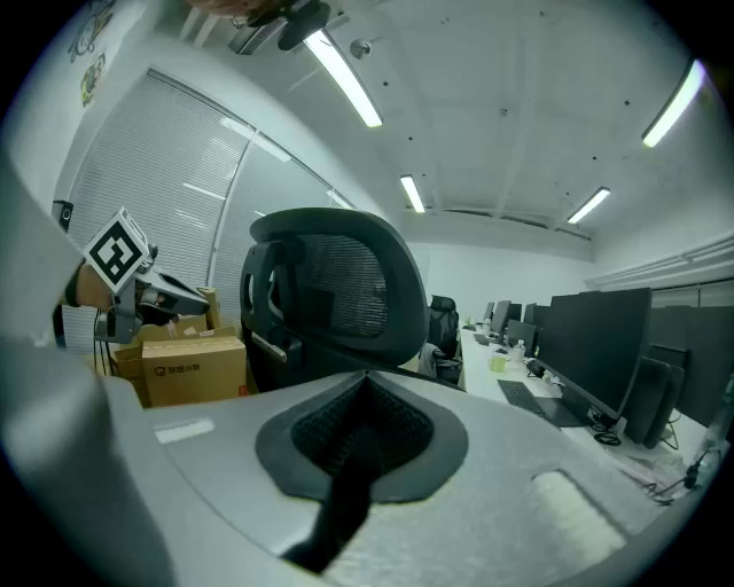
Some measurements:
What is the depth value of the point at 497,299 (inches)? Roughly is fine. 120 in
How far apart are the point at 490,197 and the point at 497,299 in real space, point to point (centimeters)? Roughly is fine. 209 cm
